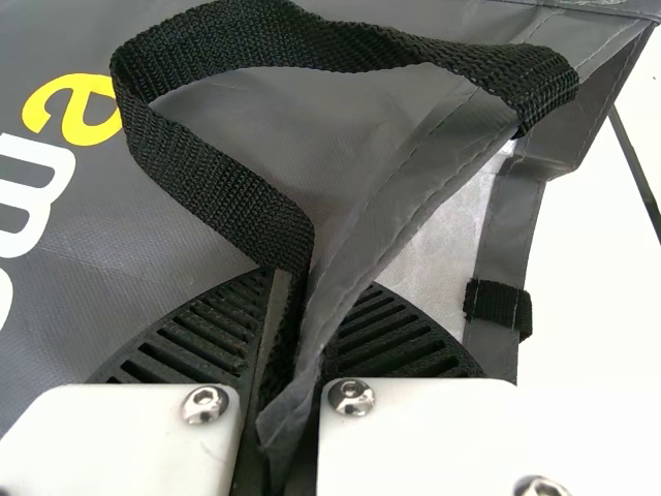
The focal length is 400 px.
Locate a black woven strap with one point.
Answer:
(196, 174)

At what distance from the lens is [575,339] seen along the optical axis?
1.013 ft

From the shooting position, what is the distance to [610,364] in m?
0.305
